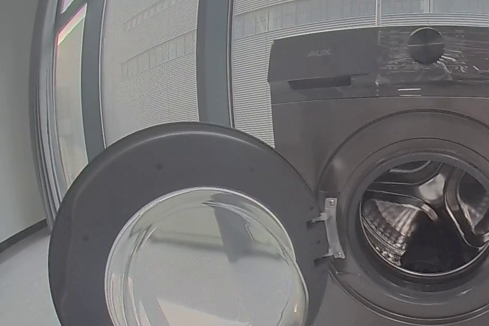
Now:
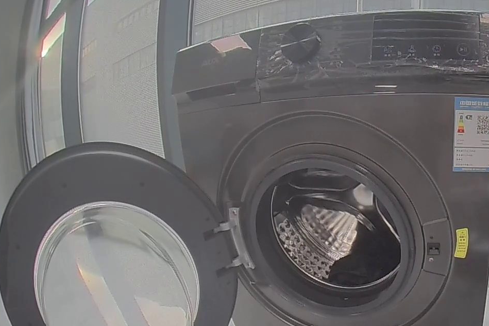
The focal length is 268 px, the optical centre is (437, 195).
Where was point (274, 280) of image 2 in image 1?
[361, 269]
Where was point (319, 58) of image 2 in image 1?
[445, 61]
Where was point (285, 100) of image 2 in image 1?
[404, 97]
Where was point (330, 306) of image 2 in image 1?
[412, 293]
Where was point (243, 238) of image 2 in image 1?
[337, 229]
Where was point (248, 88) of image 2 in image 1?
[364, 82]
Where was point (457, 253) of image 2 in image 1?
out of view
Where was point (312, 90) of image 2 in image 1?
[433, 90]
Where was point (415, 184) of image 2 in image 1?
out of view
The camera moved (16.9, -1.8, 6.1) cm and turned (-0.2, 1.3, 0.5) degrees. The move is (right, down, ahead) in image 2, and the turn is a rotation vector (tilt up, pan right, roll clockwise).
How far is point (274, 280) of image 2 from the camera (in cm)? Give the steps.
Match in image 1: (361, 269)
Lens distortion: too large to triangulate
Estimated depth ~ 48.1 cm
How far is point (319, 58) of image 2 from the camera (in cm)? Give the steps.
Match in image 1: (445, 61)
Lens distortion: too large to triangulate
Estimated depth ~ 34.5 cm
